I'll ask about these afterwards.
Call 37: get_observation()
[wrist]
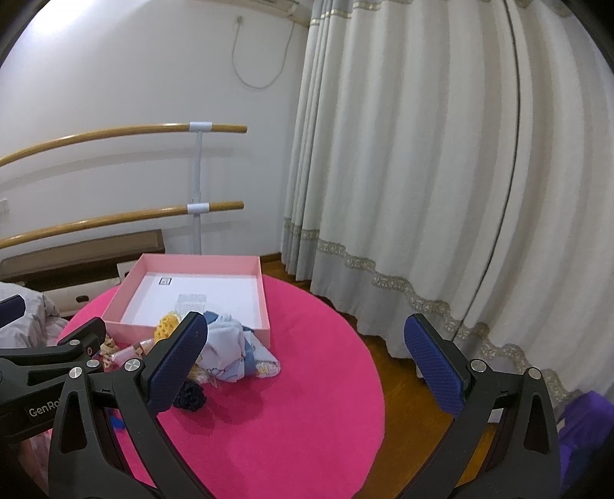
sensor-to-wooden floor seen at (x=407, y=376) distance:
105.3 cm.
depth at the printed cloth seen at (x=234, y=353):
24.2 cm.
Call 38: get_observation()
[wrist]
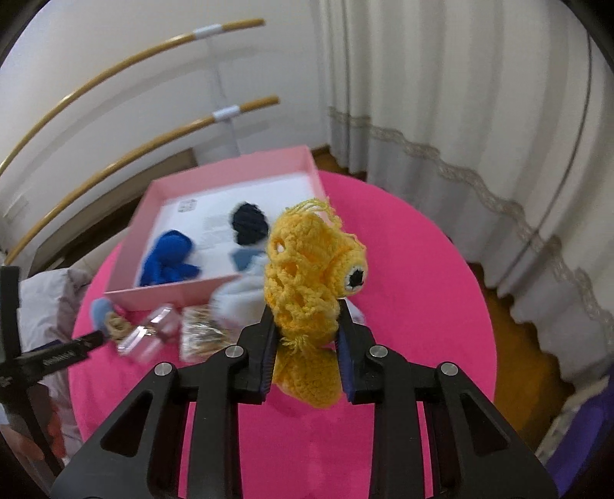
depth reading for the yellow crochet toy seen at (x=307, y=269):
9.4 cm.
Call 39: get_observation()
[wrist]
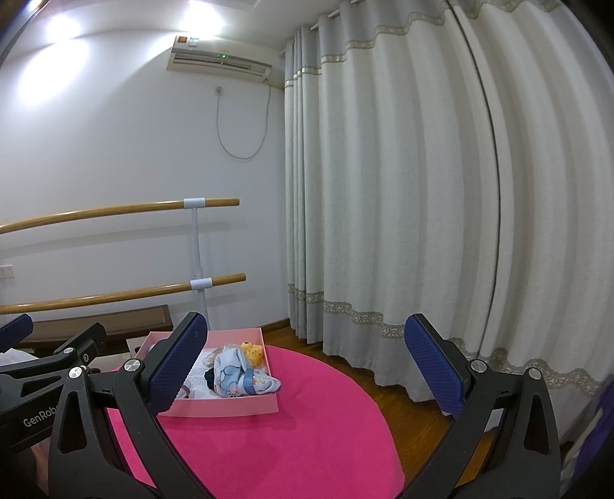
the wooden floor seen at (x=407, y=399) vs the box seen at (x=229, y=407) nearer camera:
The box.
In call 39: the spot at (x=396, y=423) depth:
89.6 cm.
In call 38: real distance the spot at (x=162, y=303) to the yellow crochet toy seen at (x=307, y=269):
22.1 cm.
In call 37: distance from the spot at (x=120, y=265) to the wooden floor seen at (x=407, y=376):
168.4 cm.
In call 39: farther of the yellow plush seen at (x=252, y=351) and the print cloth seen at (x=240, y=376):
The yellow plush.
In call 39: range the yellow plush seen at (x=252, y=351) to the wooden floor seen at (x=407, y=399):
109.8 cm.
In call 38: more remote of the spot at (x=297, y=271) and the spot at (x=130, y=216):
The spot at (x=130, y=216).
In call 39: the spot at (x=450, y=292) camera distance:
85.1 cm.
